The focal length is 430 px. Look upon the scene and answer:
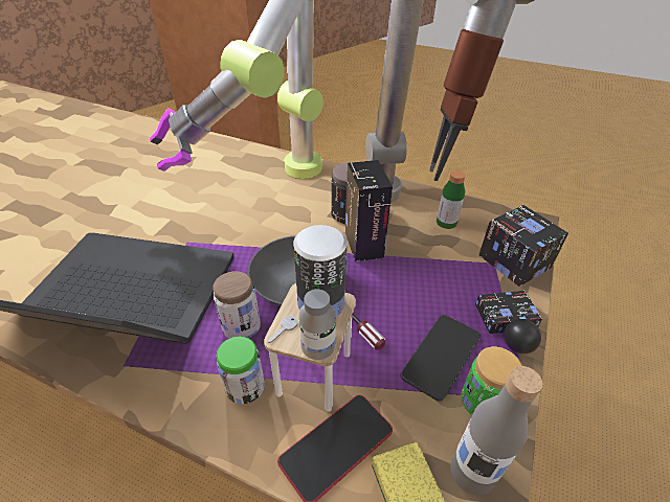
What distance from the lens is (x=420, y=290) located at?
821 millimetres

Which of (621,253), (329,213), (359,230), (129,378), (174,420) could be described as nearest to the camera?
(174,420)

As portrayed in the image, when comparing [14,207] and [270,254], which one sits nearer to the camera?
[270,254]

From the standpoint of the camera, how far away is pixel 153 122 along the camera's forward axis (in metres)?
1.316

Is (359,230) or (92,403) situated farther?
(359,230)

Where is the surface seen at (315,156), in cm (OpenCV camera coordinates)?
(-5.0, -24.4, 111.3)

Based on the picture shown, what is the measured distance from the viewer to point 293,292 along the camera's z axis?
630mm

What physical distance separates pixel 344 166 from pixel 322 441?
55.2cm

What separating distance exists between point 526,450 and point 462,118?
0.471m

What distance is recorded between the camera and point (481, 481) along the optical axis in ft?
1.736

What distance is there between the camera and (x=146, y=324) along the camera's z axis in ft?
2.427

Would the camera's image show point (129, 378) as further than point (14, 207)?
No

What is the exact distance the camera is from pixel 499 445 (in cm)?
46.5

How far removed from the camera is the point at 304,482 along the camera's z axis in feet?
1.839

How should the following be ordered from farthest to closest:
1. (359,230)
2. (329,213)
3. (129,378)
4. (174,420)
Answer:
(329,213) → (359,230) → (129,378) → (174,420)

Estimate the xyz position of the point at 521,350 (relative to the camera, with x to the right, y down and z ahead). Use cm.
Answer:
(29.9, 16.0, 69.2)

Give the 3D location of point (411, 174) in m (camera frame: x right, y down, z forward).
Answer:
(0.504, -0.504, 2.830)

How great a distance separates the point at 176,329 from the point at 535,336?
0.588 meters

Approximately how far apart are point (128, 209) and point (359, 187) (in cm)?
57.1

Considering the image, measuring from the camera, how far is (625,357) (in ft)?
5.940

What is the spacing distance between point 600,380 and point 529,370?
1.611 meters

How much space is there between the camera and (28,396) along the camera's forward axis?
1651 mm

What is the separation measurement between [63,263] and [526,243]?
0.883m
